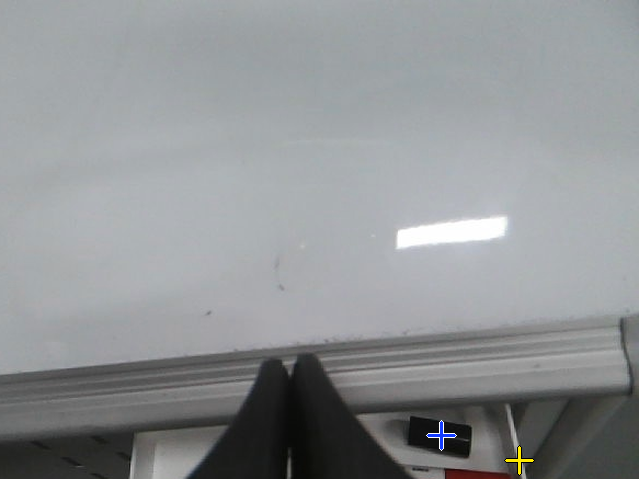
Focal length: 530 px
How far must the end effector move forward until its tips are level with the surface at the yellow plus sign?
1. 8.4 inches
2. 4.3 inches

2

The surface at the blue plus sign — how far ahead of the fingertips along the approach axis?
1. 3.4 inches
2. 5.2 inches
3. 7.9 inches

2

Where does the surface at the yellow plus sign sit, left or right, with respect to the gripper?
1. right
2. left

1

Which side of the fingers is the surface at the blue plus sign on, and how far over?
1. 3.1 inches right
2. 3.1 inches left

1

